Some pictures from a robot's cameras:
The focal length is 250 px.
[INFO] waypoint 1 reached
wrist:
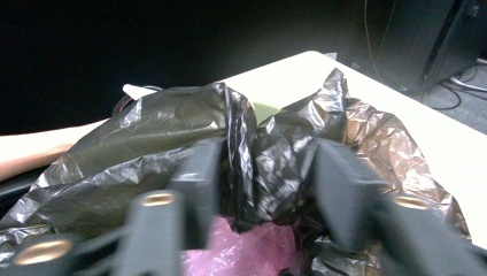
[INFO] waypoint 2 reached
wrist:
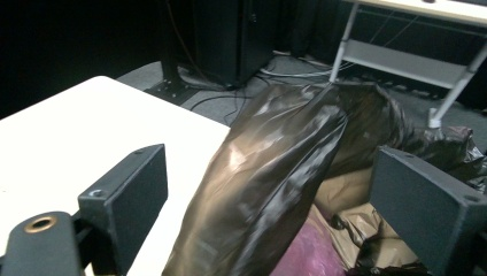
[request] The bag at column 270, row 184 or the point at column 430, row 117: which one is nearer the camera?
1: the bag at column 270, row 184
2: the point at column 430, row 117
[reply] 1
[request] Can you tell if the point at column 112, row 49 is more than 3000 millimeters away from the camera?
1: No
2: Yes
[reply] 1
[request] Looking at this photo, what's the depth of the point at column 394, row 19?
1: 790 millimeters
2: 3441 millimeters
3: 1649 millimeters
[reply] 3
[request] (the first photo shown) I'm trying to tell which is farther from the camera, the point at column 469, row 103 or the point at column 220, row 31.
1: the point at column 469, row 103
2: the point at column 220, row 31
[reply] 1
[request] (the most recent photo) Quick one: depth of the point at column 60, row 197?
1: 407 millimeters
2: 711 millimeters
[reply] 1
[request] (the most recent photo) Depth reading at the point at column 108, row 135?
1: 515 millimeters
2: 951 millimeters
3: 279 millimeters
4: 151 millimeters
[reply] 1
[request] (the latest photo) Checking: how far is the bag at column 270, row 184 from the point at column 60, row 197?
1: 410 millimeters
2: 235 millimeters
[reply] 1
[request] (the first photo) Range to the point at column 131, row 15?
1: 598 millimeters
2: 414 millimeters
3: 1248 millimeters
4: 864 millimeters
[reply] 4
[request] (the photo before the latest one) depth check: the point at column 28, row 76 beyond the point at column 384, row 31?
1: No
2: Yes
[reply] 1
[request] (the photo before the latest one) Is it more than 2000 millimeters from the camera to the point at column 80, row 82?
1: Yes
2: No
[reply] 2
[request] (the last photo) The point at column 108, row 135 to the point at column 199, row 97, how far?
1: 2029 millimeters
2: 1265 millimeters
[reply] 2
